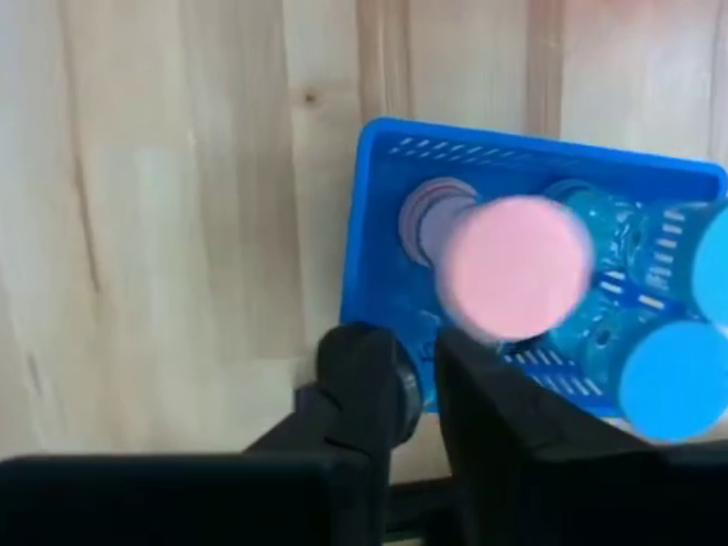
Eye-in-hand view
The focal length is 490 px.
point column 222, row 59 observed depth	22 cm
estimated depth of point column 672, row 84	24 cm
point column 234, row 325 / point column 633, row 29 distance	24 cm
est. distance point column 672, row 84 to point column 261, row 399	27 cm
